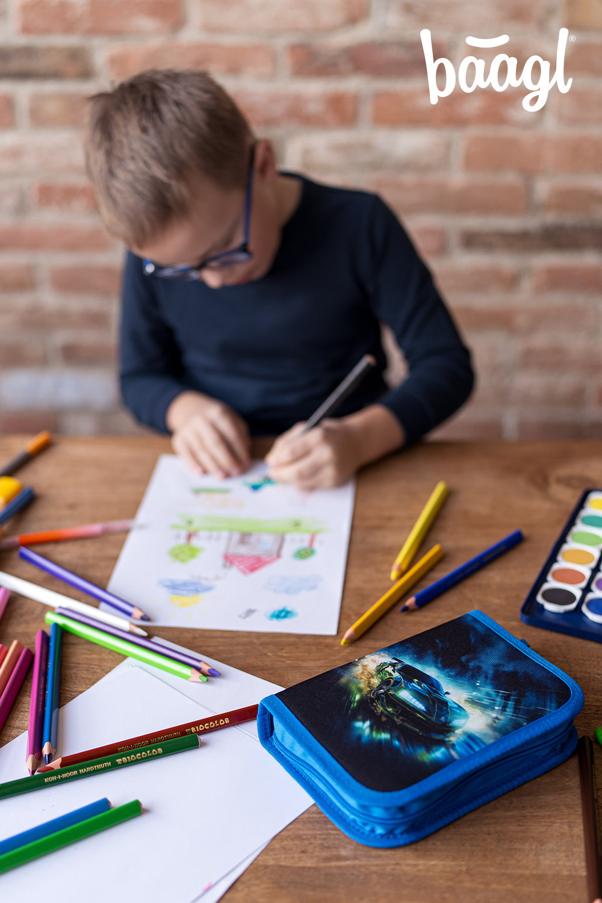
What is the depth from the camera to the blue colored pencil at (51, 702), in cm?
53.5
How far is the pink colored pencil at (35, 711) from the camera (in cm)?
52.6
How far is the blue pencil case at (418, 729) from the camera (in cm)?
45.8
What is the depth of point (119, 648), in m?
0.579
